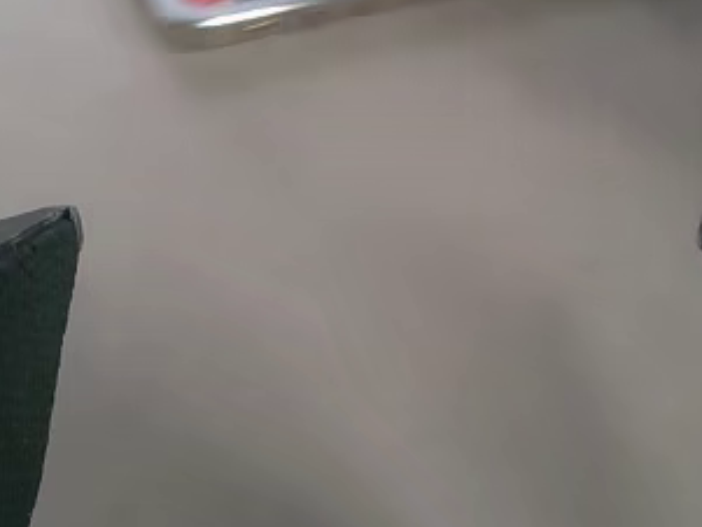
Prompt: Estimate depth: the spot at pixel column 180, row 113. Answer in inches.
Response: 5.9in or so.

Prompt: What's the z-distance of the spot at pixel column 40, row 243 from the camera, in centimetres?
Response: Estimated at 8.6cm.

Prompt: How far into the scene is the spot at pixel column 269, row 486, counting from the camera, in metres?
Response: Around 0.110m.

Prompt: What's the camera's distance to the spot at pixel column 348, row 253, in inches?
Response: The depth is 5.3in.

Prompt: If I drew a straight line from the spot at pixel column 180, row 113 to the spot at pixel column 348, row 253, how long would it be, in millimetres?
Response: 39mm or so.

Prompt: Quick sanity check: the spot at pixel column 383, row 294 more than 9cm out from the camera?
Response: yes

